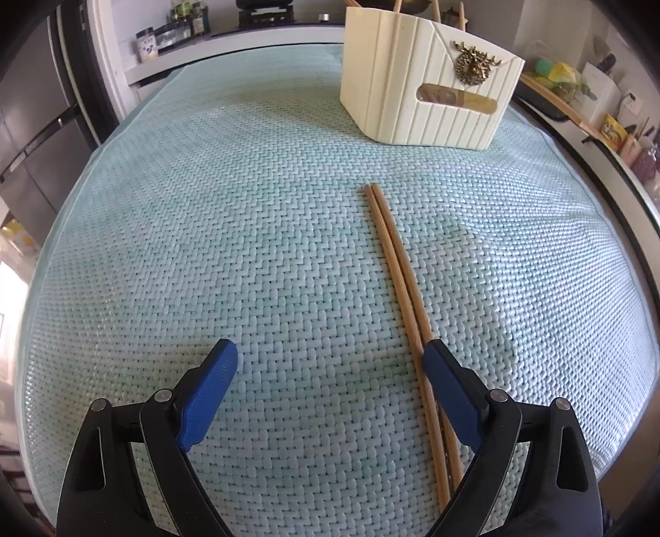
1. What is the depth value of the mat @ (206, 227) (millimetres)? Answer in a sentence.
I'd say 157 millimeters.
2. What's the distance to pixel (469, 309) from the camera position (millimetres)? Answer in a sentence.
Its depth is about 132 millimeters.
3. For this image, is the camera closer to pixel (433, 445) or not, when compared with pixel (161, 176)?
yes
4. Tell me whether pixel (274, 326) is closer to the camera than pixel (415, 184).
yes
